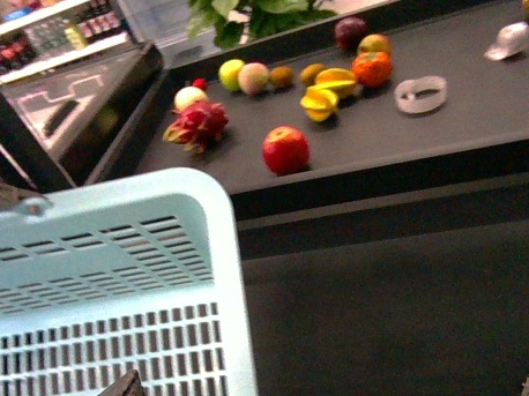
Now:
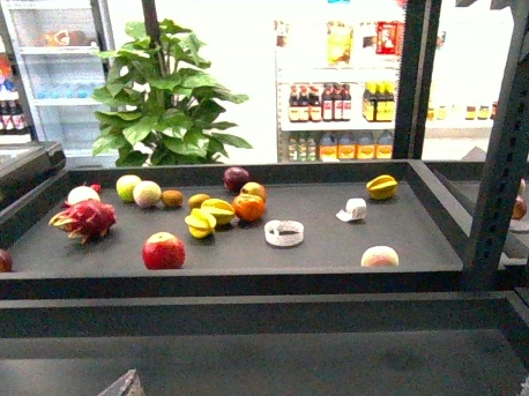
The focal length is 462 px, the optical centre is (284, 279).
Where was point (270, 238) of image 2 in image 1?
[405, 105]
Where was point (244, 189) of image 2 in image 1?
[362, 47]
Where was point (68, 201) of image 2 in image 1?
[176, 108]
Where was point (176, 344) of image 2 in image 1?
[319, 260]
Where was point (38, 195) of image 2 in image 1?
[147, 107]
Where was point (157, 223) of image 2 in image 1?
[271, 112]
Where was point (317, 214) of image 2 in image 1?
[459, 57]
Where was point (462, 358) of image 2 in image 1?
out of view
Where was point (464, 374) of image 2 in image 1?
out of view
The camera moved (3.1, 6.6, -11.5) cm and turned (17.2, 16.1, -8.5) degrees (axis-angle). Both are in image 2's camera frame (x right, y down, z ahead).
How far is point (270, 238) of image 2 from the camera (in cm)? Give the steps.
Match in image 1: (405, 105)
Lens distortion: small
Without the rotation = (405, 105) rotated by (-17.2, -16.1, 8.5) degrees = (281, 263)
Disparity in y = 263 − 238 = 25 px
Pixels from centre = 263 − 279 = -16 px
Depth = (focal length × move down − pixels from centre × move ahead) / disparity = (462 × 6.6 − (-16) × (-11.5)) / 25 = (3049.2 − 184) / 25 = 2865.2 / 25 = 114.6 cm
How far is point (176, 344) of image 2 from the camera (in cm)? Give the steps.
Match in image 1: (319, 260)
Lens distortion: small
Without the rotation = (319, 260) rotated by (-17.2, -16.1, 8.5) degrees = (178, 399)
Disparity in y = 399 − 344 = 55 px
Pixels from centre = 399 − 279 = 120 px
Depth = (focal length × move down − pixels from centre × move ahead) / disparity = (462 × 6.6 − 120 × (-11.5)) / 55 = (3049.2 − (-1380)) / 55 = 4429.2 / 55 = 80.5 cm
